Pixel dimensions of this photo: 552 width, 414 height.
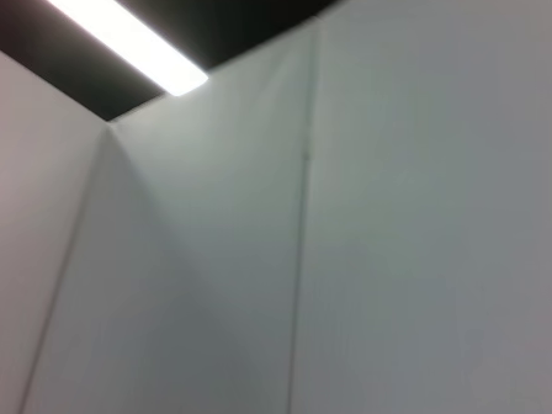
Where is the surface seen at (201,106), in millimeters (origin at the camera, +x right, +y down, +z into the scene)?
(-106, -143, 1057)

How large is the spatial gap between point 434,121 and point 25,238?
2.001 feet

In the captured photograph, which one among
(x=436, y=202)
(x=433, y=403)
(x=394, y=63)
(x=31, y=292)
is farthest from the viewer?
(x=31, y=292)

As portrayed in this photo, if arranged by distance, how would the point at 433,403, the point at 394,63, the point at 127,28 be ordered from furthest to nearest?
the point at 127,28 > the point at 394,63 > the point at 433,403

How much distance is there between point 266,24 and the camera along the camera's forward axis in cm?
346.4

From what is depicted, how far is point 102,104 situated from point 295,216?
3409mm

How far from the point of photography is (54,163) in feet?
3.674

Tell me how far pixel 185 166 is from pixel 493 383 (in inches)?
22.59

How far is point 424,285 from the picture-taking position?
0.624 metres

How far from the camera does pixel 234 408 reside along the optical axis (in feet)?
2.367

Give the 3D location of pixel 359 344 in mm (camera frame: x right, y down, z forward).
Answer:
(72, 119, 650)

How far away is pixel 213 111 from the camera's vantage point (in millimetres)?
1026

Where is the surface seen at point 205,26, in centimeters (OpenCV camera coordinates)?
(-33.8, -86.2, 354.9)

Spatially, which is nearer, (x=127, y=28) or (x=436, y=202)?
(x=436, y=202)

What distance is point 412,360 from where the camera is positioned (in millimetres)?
597

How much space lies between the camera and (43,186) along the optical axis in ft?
3.584

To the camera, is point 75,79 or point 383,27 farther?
point 75,79

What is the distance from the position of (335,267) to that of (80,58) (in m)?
3.304

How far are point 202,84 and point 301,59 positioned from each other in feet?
0.672

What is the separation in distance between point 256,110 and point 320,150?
0.165 meters

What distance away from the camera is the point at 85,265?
104.7cm

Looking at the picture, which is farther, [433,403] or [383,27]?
[383,27]

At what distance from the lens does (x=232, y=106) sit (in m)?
1.000
